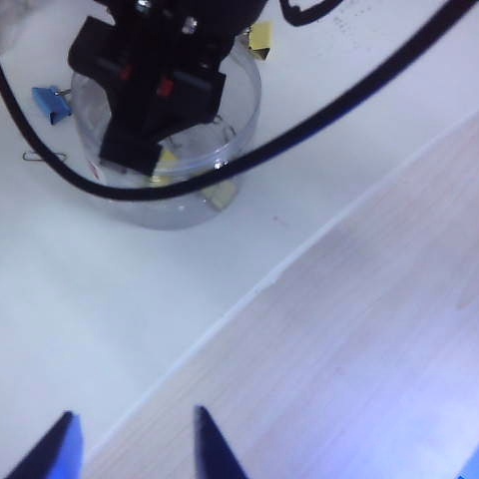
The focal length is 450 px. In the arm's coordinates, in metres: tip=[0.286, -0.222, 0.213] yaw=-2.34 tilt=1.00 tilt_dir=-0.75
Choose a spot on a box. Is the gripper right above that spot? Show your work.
Box: at (155, 209)
Going straight down, the gripper lands at: (176, 463)
Gap right in the picture ≈ -0.013 m
Gap up in the picture ≈ 0.135 m
Picture right, in the arm's axes = (cos(yaw), sin(yaw)) = (cos(-2.34), sin(-2.34)) = (-0.696, -0.718)
Picture up, in the arm's axes = (-sin(yaw), cos(yaw)) = (0.718, -0.696)
Move = gap right · picture right + gap up · picture up = -0.013 · (-0.696, -0.718) + 0.135 · (0.718, -0.696) = (0.106, -0.085) m
Target = tip + move = (0.286, -0.222) + (0.106, -0.085) = (0.392, -0.307) m
Distance to move = √(0.106² + (-0.085)²) = 0.136 m
Lined up (within 0.02 m)? 0.136 ≥ 0.02, so no
